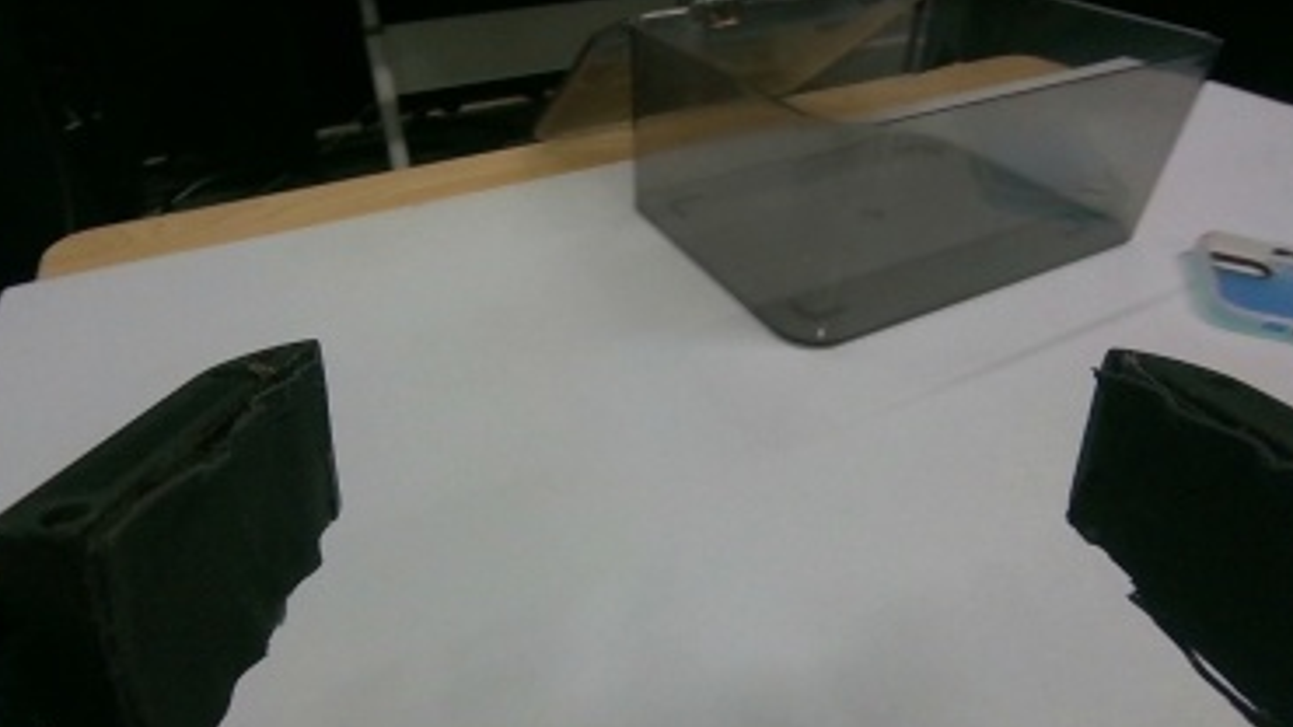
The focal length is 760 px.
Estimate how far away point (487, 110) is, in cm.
221.3
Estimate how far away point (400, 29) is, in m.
1.603
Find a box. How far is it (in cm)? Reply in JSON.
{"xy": [903, 134], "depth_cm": 26.9}
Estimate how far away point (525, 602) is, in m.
0.226
